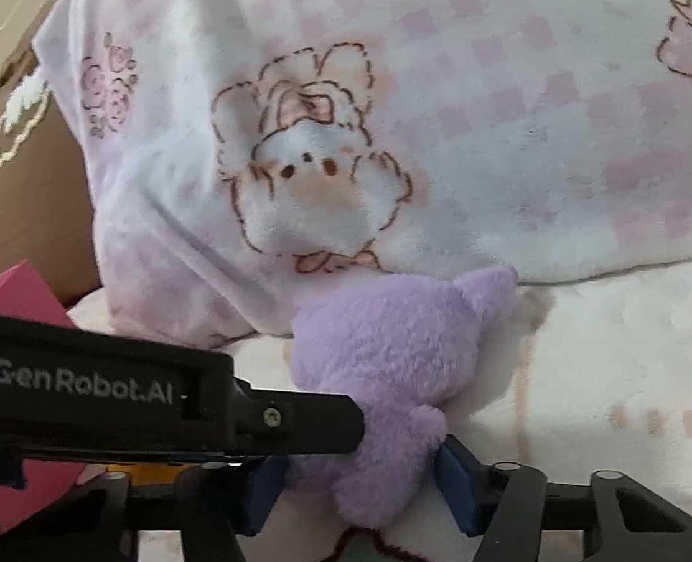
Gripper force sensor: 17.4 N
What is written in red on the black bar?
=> The writing on the black bar is pale grey, not red, and it reads "GenRobot.AI".
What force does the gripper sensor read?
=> The gripper force sensor reads 17.4 N.
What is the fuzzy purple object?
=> A plush toy
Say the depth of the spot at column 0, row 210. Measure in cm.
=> 42.5 cm
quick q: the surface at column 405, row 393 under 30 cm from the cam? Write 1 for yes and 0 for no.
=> 1
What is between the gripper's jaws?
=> A purple plush toy is between the gripper's jaws.
